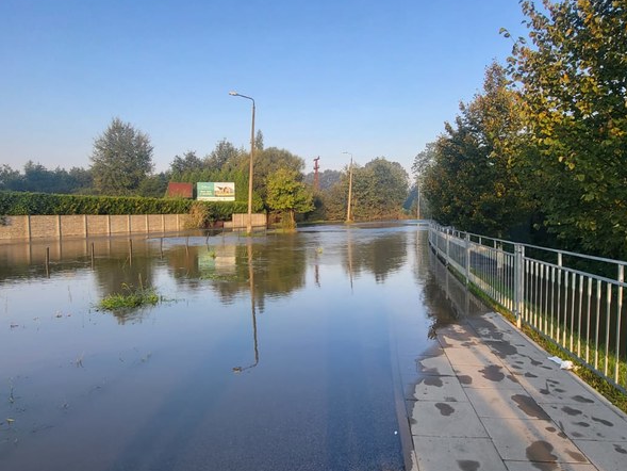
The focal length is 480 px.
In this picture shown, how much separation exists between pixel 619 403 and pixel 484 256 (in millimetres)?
5583

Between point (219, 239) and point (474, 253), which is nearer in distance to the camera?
point (474, 253)

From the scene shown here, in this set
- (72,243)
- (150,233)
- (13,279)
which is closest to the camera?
(13,279)

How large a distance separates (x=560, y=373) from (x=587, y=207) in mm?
2191

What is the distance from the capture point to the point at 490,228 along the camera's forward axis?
15139 mm

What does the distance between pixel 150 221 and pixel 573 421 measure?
42897 mm

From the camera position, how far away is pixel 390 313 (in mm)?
8246

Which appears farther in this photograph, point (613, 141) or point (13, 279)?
point (13, 279)

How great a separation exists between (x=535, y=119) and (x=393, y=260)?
37.1 ft

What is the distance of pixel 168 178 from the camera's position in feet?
235

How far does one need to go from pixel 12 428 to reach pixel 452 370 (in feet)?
13.7

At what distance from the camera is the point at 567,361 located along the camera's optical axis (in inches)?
205

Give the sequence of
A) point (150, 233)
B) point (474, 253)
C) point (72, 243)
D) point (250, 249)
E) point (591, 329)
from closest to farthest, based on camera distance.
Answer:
point (591, 329)
point (474, 253)
point (250, 249)
point (72, 243)
point (150, 233)

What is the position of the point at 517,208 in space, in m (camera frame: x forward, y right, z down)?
(13.87, 5.93, -0.79)

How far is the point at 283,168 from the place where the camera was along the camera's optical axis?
53.9 m

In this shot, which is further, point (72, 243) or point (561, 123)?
point (72, 243)

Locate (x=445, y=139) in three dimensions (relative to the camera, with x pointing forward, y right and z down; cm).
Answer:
(1699, 470, -343)

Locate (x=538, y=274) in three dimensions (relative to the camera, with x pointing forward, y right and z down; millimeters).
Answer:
(6568, 3087, 533)

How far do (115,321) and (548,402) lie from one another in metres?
6.40

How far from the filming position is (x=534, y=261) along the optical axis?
655 cm

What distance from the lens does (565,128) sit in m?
5.48

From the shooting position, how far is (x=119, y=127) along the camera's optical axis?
6658cm

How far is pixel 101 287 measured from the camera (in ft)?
37.0
